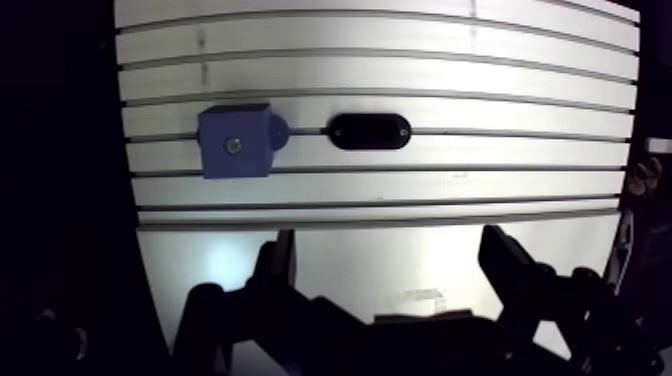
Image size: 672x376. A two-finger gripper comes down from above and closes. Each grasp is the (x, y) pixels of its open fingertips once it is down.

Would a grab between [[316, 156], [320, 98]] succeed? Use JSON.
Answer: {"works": false, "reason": "misses"}

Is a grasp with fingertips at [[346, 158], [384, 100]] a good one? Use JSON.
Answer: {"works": true}

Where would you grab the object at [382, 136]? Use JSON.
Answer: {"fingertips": [[374, 153], [379, 106]]}

